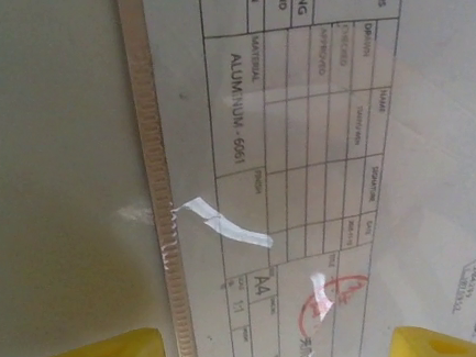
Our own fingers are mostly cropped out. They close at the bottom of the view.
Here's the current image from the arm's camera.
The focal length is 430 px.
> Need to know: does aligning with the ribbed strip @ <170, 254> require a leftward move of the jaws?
yes
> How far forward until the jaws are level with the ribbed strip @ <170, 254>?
0.006 m
